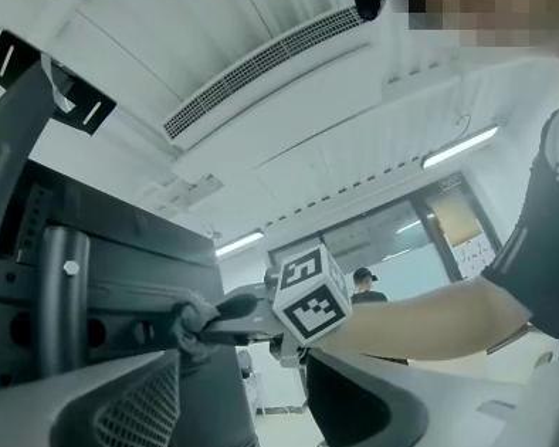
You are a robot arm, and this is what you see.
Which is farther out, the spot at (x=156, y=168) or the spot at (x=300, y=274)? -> I'd go with the spot at (x=156, y=168).
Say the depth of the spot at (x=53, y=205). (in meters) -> Looks like 0.227 m.
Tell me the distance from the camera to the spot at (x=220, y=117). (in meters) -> It's 1.302 m away.
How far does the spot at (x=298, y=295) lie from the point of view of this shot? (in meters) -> Around 0.202 m.
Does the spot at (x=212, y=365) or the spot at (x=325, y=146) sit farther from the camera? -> The spot at (x=325, y=146), it's more distant.
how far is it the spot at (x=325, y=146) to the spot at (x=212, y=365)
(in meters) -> They're about 2.396 m apart.
